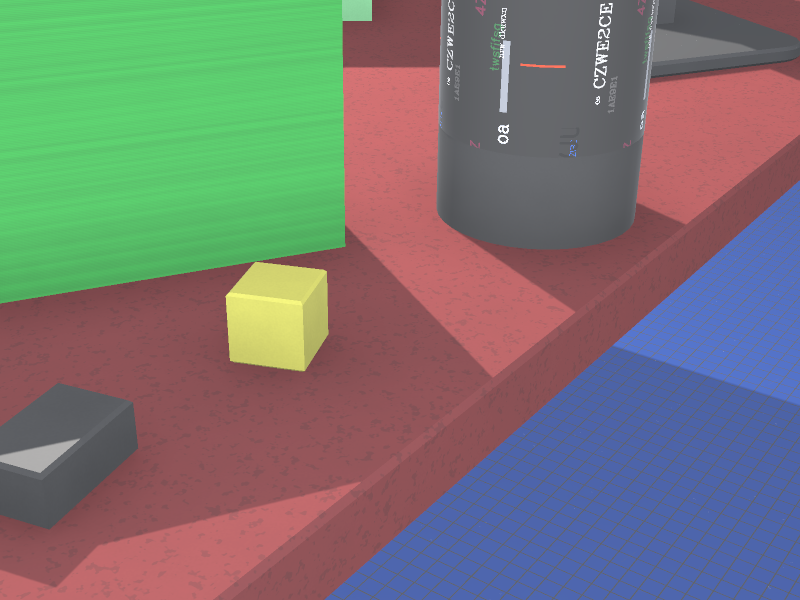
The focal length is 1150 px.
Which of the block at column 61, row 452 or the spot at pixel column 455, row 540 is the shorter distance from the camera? The block at column 61, row 452.
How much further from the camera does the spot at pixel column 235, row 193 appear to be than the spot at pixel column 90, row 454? 12.7 centimetres more distance.
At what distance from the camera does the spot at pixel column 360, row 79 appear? 69.4 centimetres or so.
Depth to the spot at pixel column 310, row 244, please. Roughly 46.8 centimetres.
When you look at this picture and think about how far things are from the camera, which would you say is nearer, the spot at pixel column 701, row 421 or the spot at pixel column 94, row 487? The spot at pixel column 94, row 487.
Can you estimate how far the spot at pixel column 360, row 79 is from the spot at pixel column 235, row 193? They're about 26.8 centimetres apart.
